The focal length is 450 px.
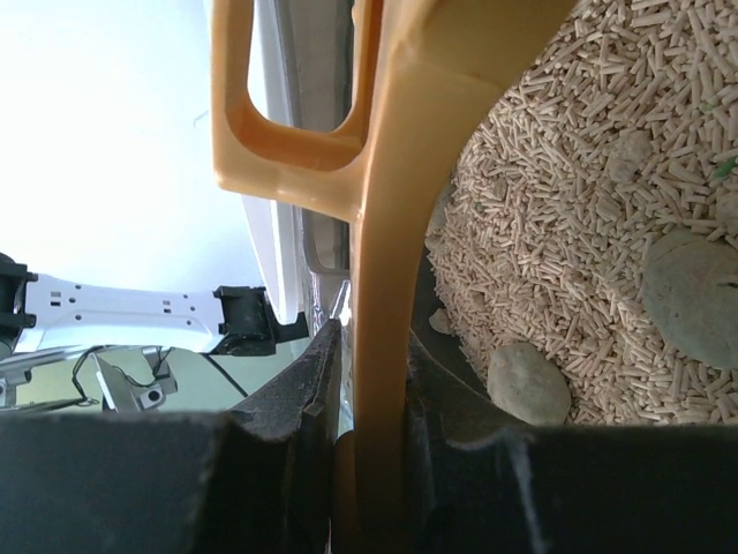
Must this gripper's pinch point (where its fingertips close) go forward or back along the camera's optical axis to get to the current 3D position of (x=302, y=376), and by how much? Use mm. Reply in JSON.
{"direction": "back", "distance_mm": 50}

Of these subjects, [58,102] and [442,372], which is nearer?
[442,372]

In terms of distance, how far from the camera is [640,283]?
0.12 meters

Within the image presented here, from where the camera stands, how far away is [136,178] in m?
0.74

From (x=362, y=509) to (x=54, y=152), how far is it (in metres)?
0.79

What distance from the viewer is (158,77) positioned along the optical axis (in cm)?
65.5

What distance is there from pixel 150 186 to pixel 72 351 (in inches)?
15.22

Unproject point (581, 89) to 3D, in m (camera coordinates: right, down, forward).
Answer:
(0.058, -0.052, 0.124)

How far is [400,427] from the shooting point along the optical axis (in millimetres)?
84

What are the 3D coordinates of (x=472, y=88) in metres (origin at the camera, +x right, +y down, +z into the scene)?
(0.012, -0.023, 0.054)

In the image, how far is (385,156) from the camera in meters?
0.06

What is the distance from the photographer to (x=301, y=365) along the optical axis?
0.11 meters

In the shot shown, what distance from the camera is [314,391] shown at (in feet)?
0.30

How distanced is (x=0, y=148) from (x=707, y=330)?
2.771ft

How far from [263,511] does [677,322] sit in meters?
0.10

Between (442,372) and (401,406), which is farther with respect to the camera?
(442,372)

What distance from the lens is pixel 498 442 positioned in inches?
1.66

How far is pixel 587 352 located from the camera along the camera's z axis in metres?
0.14

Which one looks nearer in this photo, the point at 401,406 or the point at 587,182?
the point at 401,406

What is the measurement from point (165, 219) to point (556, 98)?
791 mm

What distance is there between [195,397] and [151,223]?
532mm

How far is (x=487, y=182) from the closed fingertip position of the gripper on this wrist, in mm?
71

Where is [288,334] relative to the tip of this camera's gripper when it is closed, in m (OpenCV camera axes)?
(-0.109, 0.059, 0.449)

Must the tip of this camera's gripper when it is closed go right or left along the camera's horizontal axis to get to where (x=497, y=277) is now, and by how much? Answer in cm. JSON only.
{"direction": "right", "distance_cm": 5.1}

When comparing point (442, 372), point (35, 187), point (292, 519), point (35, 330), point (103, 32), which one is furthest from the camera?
point (35, 187)

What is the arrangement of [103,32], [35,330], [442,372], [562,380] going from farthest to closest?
1. [103,32]
2. [35,330]
3. [562,380]
4. [442,372]

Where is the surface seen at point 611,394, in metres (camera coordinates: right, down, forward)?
(0.070, 0.034, 0.131)
